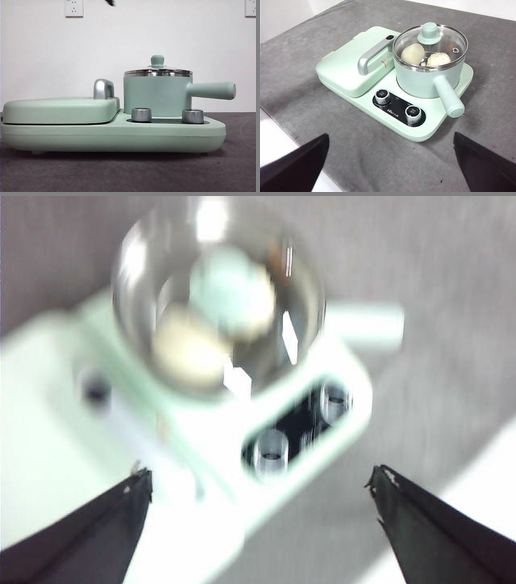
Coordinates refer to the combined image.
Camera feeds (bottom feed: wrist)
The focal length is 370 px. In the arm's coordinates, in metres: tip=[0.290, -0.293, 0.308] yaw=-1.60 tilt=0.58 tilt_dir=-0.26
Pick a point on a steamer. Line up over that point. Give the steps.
Steamer: pixel (218, 302)
Spot straight below the gripper: (231, 471)
Gap right in the image ≈ -0.015 m
Gap up in the image ≈ 0.109 m
Image right, in the arm's axes = (cos(yaw), sin(yaw)) = (cos(-1.60), sin(-1.60)) = (-0.029, -1.000)
Image up, in the arm's axes = (-sin(yaw), cos(yaw)) = (1.000, -0.029)
Move = gap right * image right + gap up * image up = -0.015 * (-0.029, -1.000) + 0.109 * (1.000, -0.029) = (0.109, 0.012) m
New position = tip + move = (0.290, -0.293) + (0.109, 0.012) = (0.399, -0.281) m
Length of the move = sqrt(0.109^2 + 0.012^2) = 0.110 m
Lined up before the move (within 0.02 m)? 0.110 >= 0.02, so no
